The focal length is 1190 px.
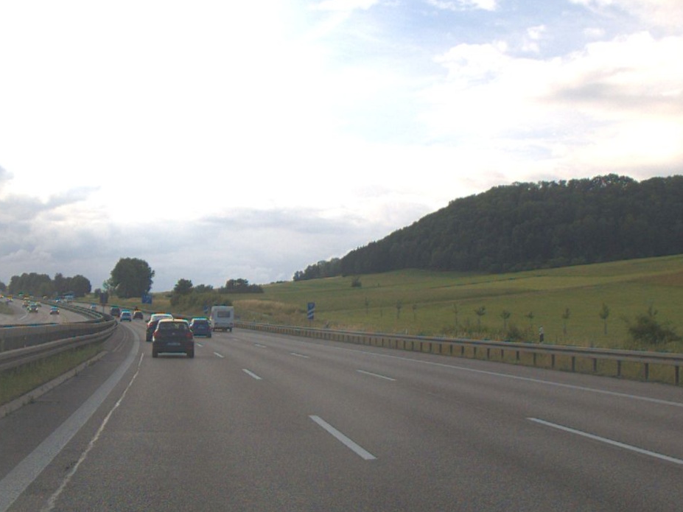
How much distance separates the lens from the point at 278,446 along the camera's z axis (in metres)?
14.2

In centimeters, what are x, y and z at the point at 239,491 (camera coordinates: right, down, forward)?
(-91, 200, 1053)

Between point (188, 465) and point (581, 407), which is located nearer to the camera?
point (188, 465)

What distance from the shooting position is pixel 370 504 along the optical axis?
984 centimetres

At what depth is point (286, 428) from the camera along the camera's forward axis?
54.6 feet

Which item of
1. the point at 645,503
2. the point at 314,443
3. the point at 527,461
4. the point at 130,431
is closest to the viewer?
the point at 645,503

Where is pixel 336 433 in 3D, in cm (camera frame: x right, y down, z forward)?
(-7, 229, 1607)

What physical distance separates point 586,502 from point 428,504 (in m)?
1.42

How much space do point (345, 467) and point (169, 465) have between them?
71.9 inches

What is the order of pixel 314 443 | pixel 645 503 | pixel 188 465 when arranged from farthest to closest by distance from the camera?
pixel 314 443
pixel 188 465
pixel 645 503

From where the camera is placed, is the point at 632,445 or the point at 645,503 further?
the point at 632,445

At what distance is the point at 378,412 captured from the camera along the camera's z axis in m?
19.9

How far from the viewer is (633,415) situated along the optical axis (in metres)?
19.7

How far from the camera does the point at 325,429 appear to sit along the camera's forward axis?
16526mm

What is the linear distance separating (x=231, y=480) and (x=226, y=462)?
1297mm

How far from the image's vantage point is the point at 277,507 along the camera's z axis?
9.64 m

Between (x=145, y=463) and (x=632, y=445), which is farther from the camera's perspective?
(x=632, y=445)

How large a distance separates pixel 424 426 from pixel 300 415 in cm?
250

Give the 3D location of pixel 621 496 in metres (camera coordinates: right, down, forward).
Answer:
(2.43, 2.01, 10.60)

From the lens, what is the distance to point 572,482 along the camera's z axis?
11646mm

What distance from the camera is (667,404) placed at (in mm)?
22642

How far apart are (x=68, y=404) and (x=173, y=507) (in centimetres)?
1157

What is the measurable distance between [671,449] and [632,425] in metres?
3.28
